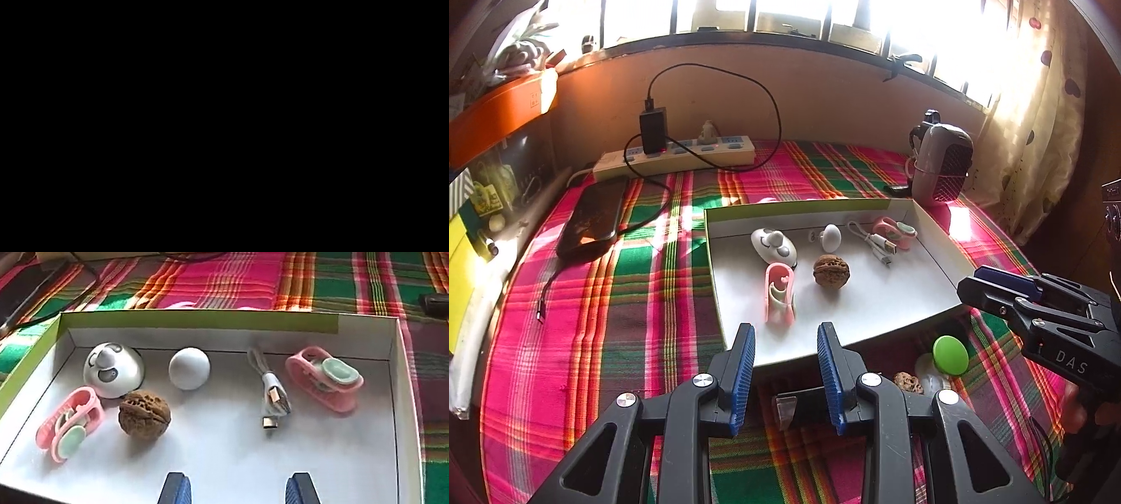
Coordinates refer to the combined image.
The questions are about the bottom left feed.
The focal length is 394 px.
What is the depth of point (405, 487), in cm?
17.1
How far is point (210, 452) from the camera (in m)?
0.214
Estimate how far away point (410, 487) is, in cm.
16.3
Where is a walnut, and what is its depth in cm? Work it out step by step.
Position in the image: (143, 412)
Opposite edges: (120, 400), (166, 430)
Size in the image = √((166 − 120)² + (430 − 400)²) = 55 px
True size ≈ 3.0 cm
Depth = focal length × true size ÷ size in the image = 394 × 3.0 ÷ 55 = 21.5 cm
